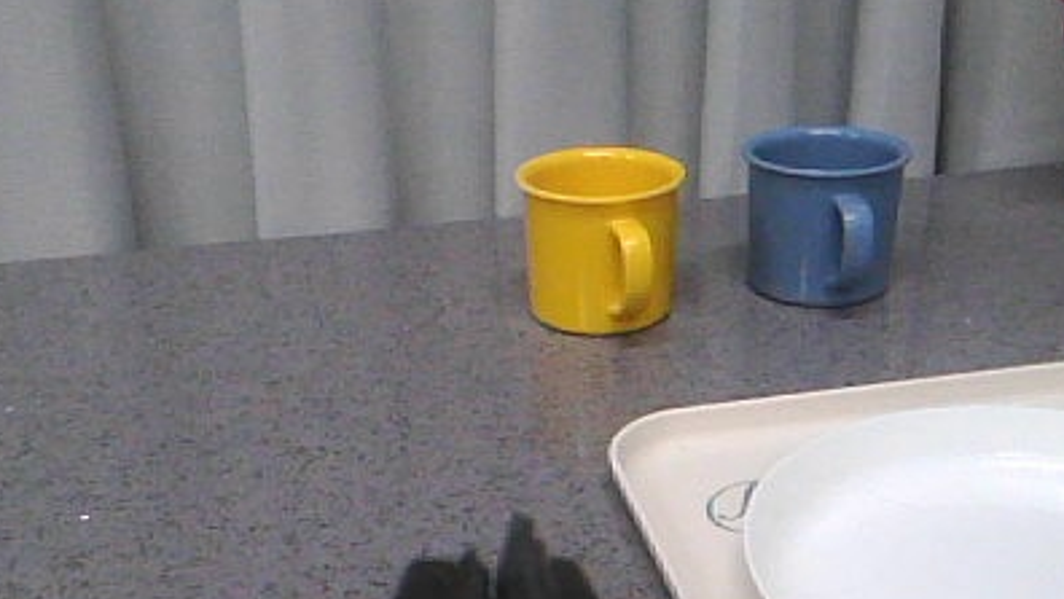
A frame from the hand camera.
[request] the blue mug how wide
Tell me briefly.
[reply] I'd put it at 2.5 inches.
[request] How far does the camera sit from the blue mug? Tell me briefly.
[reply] Close to 22.9 inches.
